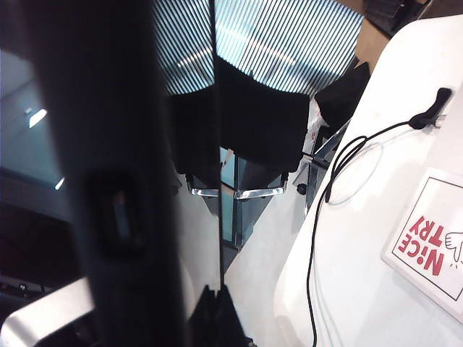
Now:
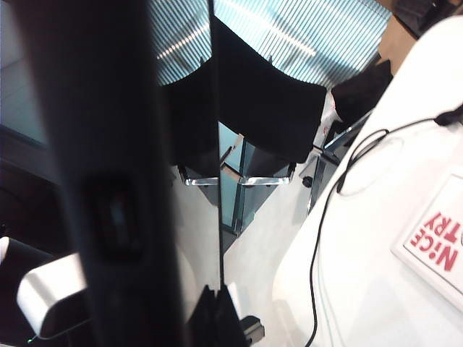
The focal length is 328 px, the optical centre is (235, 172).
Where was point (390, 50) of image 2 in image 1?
[366, 52]
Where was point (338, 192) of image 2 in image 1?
[327, 201]
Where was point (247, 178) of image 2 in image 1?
[242, 192]
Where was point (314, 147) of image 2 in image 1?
[304, 155]
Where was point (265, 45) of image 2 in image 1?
[245, 58]
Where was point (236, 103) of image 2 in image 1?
[222, 119]
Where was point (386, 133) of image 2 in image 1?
[365, 139]
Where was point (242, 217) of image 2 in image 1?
[242, 230]
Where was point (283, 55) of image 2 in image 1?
[264, 67]
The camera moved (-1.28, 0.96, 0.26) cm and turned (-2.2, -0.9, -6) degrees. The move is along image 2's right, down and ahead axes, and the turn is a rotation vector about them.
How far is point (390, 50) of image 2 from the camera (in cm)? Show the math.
In image 1: (366, 52)
Lens distortion: small
Without the rotation = (366, 52) rotated by (2.2, 0.9, 6) degrees = (387, 52)
Disparity in x = 387 - 390 = -3 px, too small to triangulate
Depth by eye ~ 171.4 cm
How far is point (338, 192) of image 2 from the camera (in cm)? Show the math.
In image 1: (327, 201)
Lens distortion: small
Without the rotation = (327, 201) rotated by (2.2, 0.9, 6) degrees = (329, 198)
Disparity in x = 329 - 338 = -9 px, too small to triangulate
Depth by eye ~ 47.3 cm
